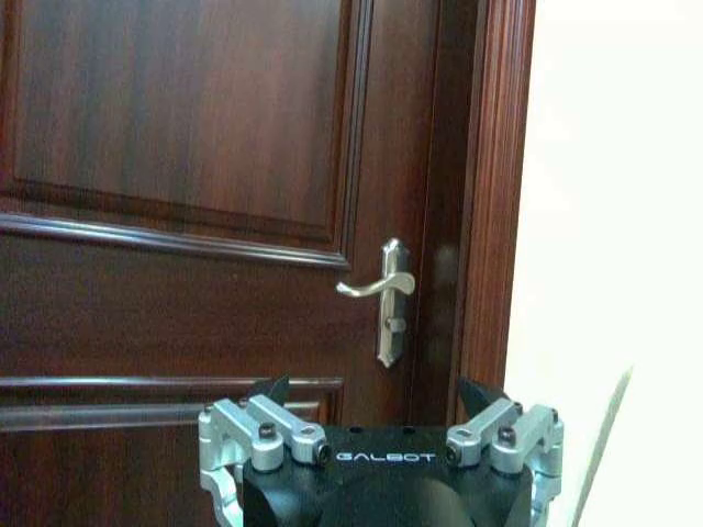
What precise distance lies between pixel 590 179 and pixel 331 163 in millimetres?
402

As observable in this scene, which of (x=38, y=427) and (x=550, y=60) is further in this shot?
(x=550, y=60)

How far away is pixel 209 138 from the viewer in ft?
1.47

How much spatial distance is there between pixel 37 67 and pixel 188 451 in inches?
14.72

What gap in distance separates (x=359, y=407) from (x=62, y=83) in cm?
47.9

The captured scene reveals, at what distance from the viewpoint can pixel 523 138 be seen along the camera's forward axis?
0.47 m

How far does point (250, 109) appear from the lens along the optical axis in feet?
1.52

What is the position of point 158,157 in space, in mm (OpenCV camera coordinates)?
(-246, -100, 428)

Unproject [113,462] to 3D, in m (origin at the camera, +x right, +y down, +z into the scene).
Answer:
(-0.302, 0.180, 0.427)

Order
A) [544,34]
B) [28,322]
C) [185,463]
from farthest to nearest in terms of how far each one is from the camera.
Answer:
[544,34], [185,463], [28,322]

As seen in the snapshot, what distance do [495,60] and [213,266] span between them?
41.9cm

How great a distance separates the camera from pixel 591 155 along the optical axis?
1.802 feet

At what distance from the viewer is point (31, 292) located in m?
0.39

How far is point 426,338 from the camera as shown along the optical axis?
531mm

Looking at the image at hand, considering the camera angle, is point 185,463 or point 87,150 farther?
point 185,463

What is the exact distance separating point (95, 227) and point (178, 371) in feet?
0.52

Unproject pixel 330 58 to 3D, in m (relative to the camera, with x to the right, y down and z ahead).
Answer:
(-0.043, -0.220, 0.498)

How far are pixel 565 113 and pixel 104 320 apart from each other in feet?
2.15

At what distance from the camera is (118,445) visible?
1.403 ft

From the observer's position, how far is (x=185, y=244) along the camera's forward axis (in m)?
0.44

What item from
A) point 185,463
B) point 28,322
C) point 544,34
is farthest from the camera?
point 544,34

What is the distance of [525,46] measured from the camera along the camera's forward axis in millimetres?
469

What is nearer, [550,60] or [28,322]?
[28,322]
